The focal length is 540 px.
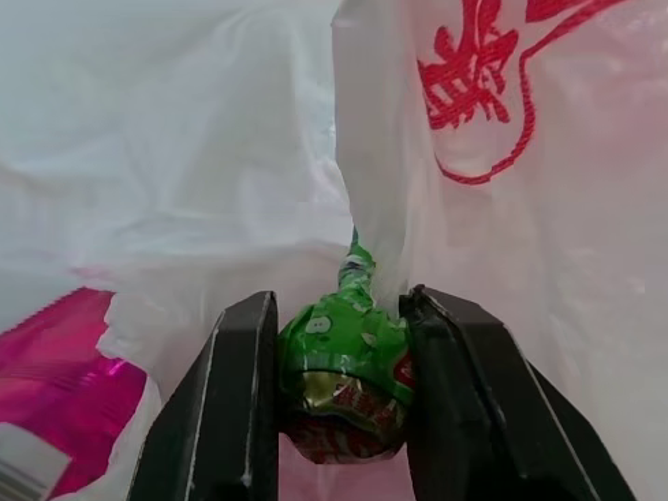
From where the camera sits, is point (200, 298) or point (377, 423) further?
point (200, 298)

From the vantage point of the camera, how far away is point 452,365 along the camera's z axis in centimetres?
7.2

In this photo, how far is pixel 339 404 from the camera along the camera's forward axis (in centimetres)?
7.5

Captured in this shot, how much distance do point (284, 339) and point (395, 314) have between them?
0.02 metres

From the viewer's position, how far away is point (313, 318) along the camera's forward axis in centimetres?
7.3

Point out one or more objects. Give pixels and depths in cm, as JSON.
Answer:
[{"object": "green lollipop", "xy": [342, 376], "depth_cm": 7.6}]

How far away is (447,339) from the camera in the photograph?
0.225ft

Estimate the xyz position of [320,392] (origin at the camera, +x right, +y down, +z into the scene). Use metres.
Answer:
(-0.002, 0.020, 0.077)

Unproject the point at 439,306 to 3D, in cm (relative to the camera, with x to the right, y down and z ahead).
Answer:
(1.4, 0.7, 7.3)

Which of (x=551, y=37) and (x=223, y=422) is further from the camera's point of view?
(x=551, y=37)

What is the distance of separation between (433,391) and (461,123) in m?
0.10

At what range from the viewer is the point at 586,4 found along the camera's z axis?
15.0 centimetres

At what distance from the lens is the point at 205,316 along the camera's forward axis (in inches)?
4.34

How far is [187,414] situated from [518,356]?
0.139ft

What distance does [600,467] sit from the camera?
0.07m

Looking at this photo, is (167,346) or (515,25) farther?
(515,25)

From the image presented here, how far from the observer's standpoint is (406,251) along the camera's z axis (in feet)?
0.29
